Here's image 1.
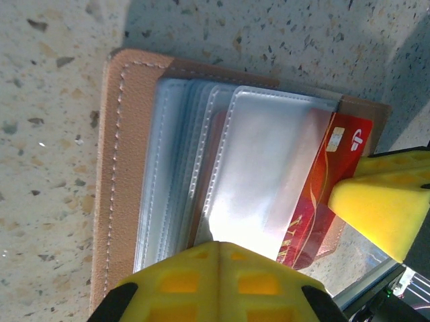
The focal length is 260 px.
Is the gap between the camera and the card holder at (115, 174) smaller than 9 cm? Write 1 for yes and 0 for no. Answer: 1
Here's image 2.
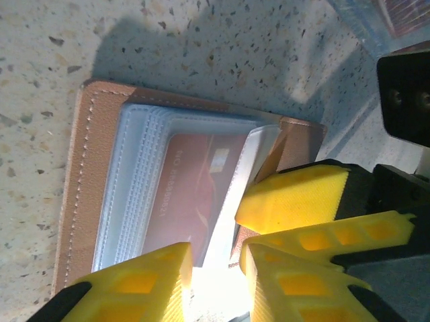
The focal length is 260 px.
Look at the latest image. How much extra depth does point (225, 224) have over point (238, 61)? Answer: About 3.3 cm.
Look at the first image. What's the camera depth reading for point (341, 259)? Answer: About 23.4 cm.
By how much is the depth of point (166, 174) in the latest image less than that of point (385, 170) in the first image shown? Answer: 3.2 cm.
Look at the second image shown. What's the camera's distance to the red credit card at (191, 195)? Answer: About 11.1 cm.
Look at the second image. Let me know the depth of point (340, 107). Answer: About 18.7 cm.
